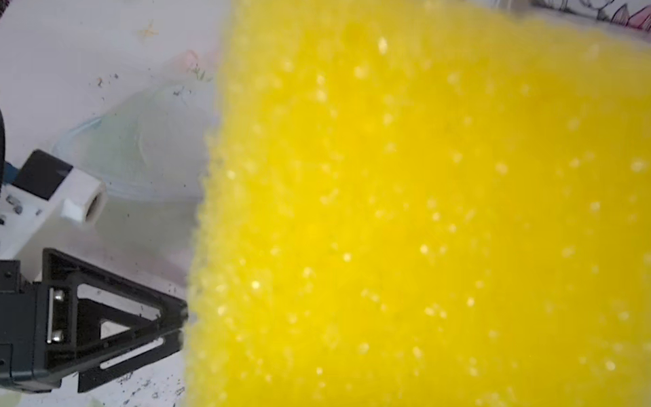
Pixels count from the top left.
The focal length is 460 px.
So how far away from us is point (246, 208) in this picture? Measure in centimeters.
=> 6.4 centimeters
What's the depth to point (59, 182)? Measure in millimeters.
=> 318 millimeters
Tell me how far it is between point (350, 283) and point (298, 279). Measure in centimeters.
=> 0.7 centimeters
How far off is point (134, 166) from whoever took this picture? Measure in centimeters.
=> 51.0 centimeters
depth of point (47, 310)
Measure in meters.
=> 0.251 meters
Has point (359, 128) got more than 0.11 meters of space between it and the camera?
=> no
